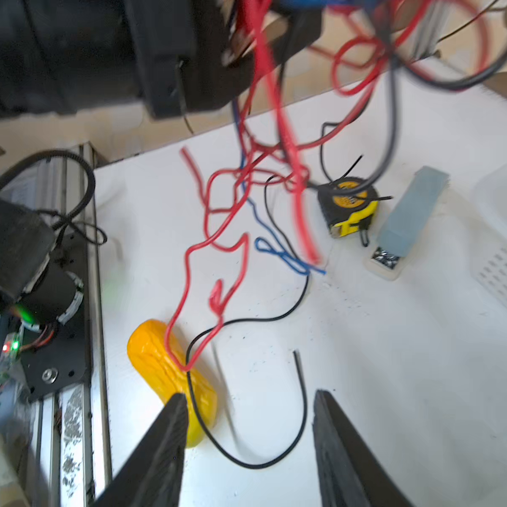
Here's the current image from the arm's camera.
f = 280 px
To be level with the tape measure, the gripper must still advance 26.4 centimeters.
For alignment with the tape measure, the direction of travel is right.
